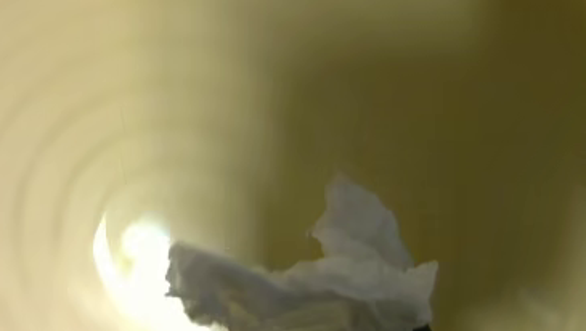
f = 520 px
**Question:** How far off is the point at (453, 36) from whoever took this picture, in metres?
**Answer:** 0.090 m

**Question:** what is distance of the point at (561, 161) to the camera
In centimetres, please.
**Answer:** 9.1 cm

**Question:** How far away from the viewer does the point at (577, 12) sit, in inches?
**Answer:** 3.3 in

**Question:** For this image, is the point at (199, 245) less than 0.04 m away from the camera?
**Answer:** No

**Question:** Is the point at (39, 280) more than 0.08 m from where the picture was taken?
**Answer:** Yes

